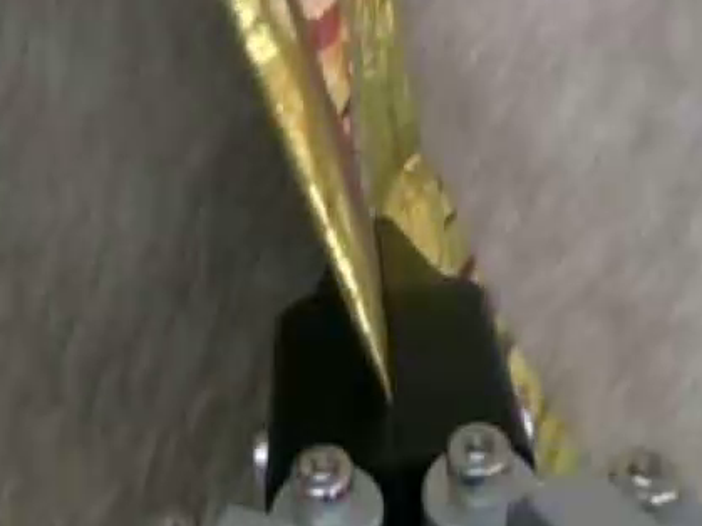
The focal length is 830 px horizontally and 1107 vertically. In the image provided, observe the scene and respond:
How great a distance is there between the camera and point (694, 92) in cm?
17.1

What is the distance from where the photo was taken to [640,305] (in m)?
0.16

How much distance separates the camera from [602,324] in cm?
15.5

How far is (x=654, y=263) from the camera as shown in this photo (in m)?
0.16

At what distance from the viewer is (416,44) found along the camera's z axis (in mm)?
143

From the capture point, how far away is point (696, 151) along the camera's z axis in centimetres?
16.9

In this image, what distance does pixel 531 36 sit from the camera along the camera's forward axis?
154 mm
